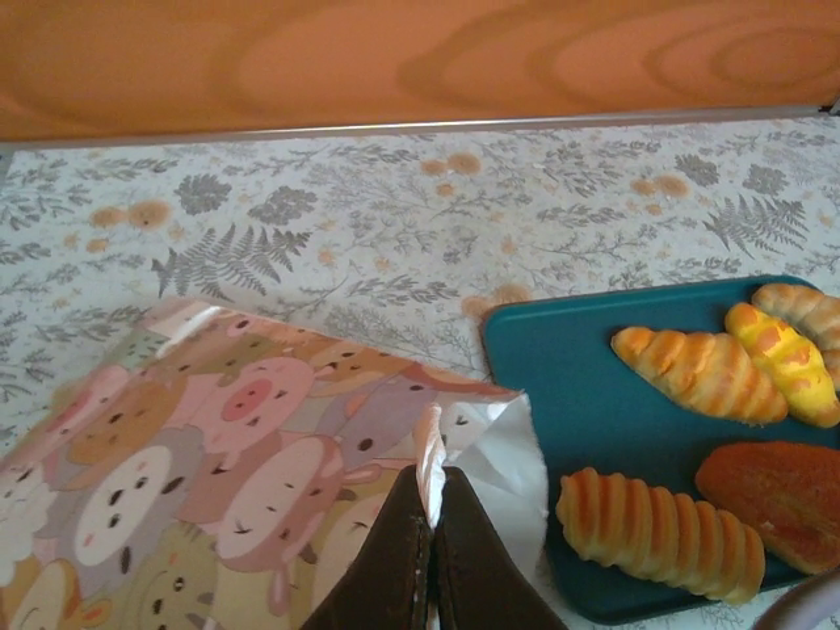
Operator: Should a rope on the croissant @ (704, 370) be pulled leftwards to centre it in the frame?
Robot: yes
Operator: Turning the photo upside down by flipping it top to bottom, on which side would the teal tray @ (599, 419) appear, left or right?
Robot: right
